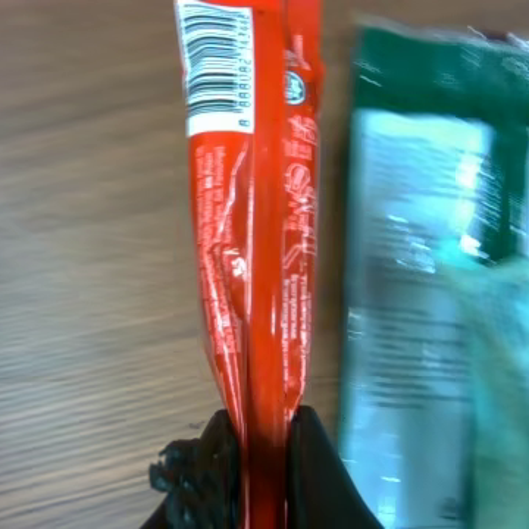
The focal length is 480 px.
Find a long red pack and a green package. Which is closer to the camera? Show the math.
Long red pack: at (249, 38), depth ≈ 10.4 cm
Green package: at (500, 155), depth ≈ 19.5 cm
Comparison: 10.4 < 19.5
Closer to the camera: long red pack
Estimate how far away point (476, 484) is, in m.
0.173
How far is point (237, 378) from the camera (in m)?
0.090
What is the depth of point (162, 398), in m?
0.182
